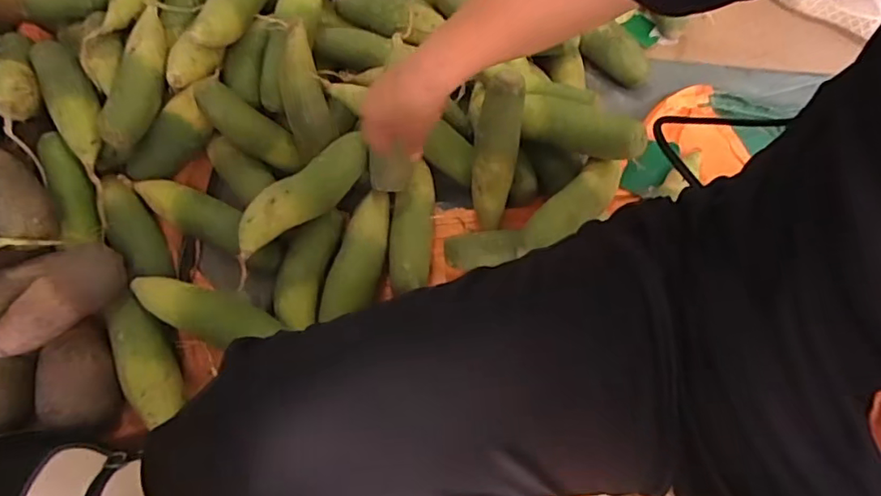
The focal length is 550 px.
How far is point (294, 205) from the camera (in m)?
0.664
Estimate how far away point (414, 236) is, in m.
0.676
